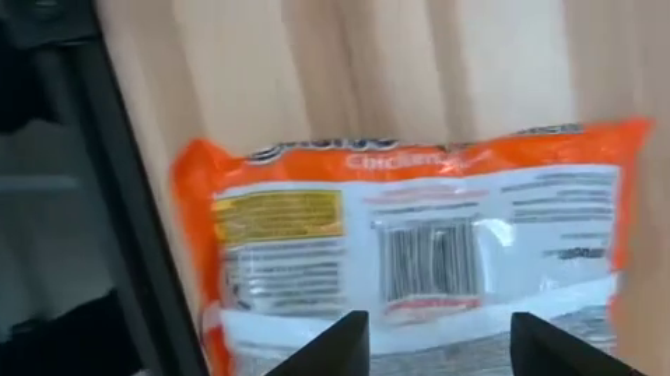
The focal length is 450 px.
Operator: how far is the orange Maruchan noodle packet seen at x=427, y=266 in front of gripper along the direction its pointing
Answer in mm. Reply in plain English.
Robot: The orange Maruchan noodle packet seen at x=427, y=266 lies ahead of the gripper tips, along the gripper axis, by 30 millimetres.
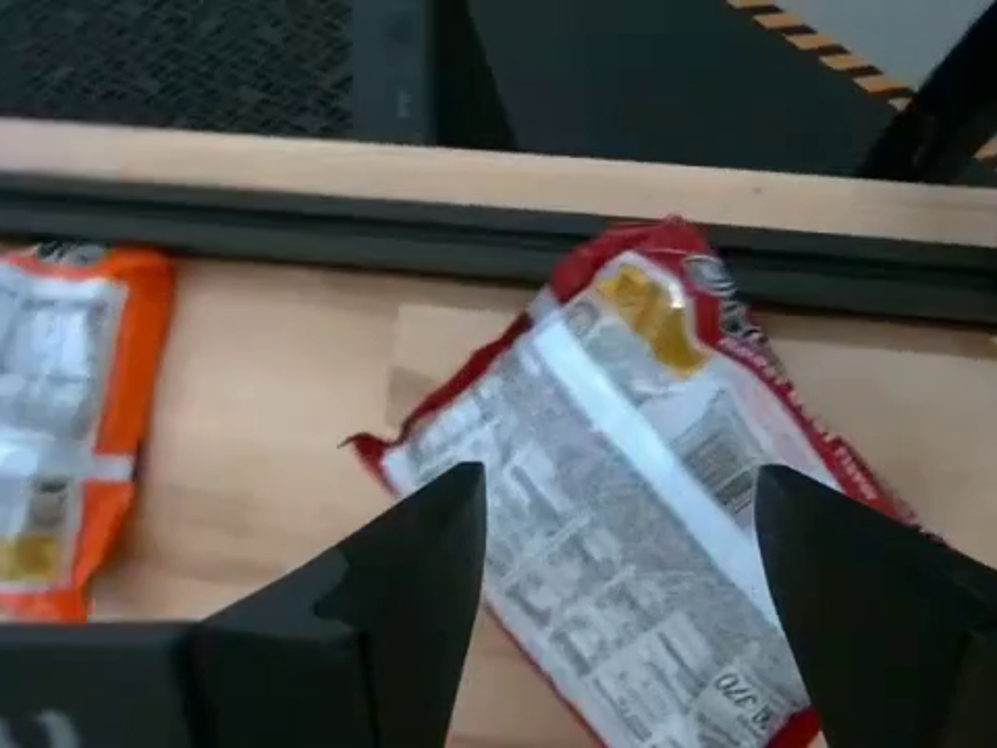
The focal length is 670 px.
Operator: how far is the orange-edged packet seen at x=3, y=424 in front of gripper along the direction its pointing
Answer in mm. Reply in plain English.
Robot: The orange-edged packet seen at x=3, y=424 lies ahead of the gripper tips, along the gripper axis, by 80 millimetres.
